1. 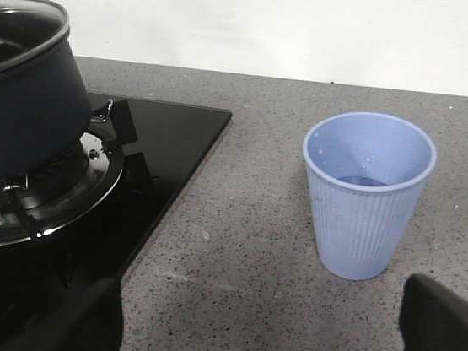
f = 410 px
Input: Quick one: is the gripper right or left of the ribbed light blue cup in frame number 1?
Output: left
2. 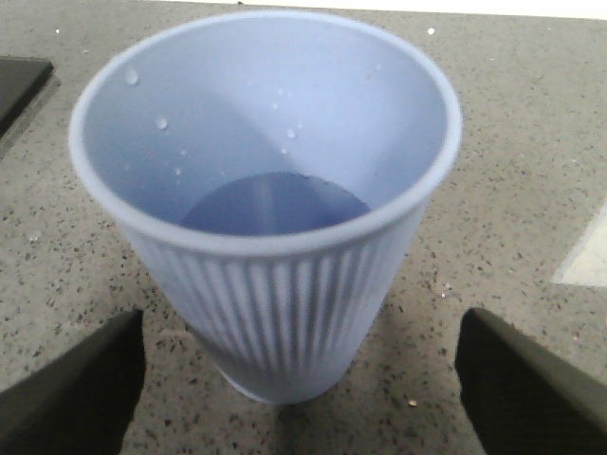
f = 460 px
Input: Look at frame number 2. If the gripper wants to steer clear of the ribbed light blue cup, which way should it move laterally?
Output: right
